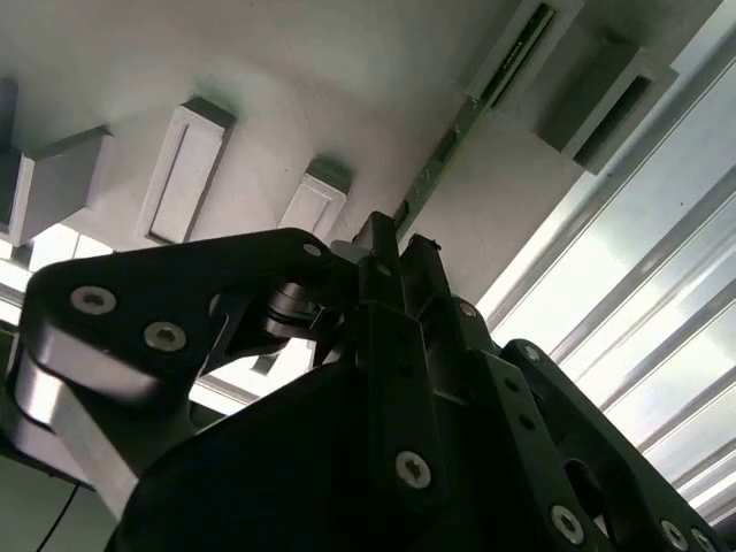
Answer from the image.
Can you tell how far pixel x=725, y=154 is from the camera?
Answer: Approx. 17.0 centimeters
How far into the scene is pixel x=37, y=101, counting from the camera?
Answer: Approx. 16.3 centimeters
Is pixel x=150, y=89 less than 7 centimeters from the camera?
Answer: No
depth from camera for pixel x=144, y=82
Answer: Approx. 15.7 centimeters
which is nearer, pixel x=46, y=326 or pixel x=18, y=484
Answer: Pixel x=46, y=326
